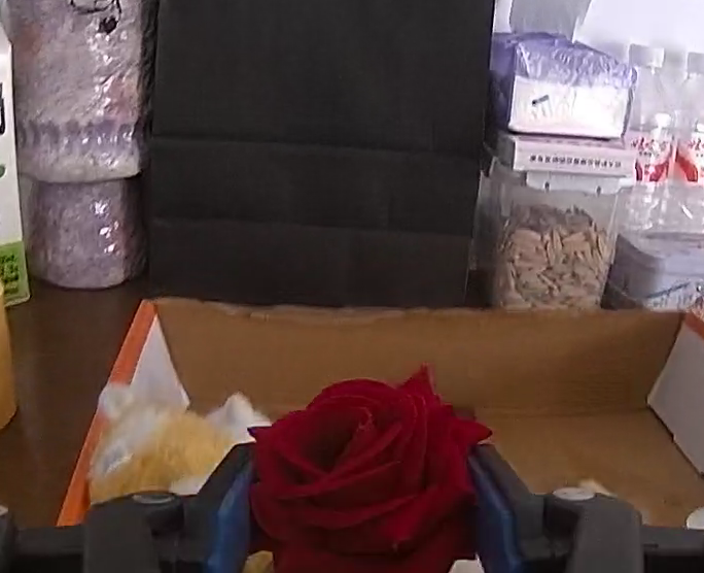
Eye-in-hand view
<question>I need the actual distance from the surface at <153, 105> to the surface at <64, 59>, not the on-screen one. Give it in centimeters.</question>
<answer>7.9</answer>
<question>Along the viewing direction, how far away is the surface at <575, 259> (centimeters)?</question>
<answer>61.0</answer>
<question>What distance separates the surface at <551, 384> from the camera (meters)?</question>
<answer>0.462</answer>
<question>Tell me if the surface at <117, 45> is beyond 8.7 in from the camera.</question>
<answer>Yes.</answer>
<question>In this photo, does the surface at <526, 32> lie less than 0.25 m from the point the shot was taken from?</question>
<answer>No.</answer>
